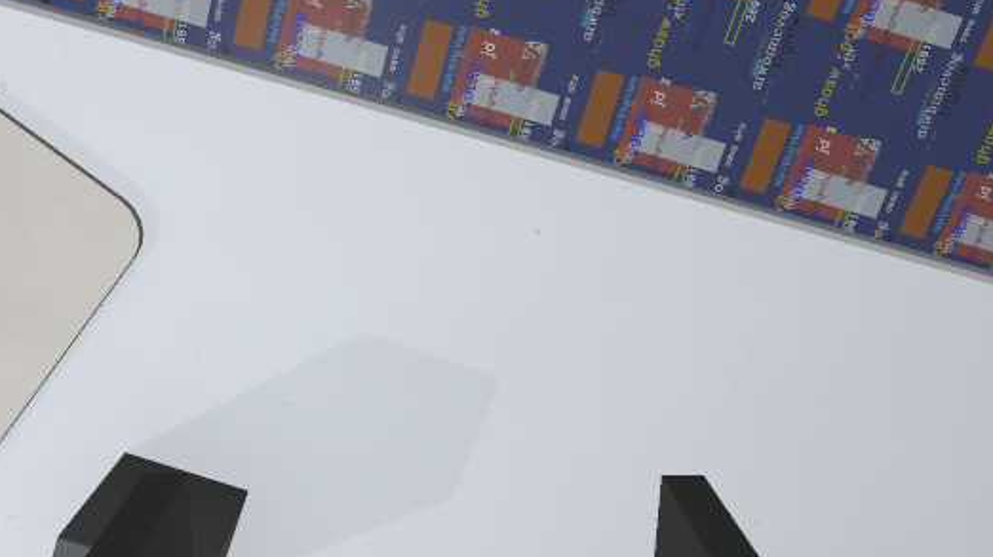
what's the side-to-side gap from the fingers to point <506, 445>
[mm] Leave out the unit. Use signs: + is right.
26
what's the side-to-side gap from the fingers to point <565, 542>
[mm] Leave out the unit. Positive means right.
46
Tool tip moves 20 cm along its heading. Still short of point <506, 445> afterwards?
no
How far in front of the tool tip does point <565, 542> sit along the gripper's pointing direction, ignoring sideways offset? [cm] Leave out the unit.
10.6
